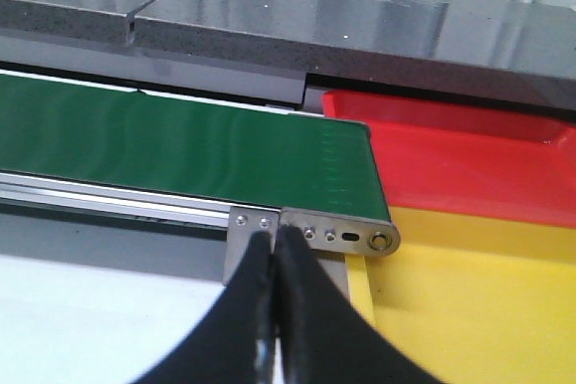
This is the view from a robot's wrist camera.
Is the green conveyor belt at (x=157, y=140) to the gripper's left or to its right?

left

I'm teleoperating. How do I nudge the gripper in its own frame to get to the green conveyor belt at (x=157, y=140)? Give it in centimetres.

left 9.5, down 6.9 and forward 25.9

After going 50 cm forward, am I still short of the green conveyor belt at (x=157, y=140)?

no

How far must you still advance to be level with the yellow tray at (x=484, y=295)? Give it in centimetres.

20.6

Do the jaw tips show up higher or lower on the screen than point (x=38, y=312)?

higher

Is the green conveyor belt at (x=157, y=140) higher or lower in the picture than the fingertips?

higher

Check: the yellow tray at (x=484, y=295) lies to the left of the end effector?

no

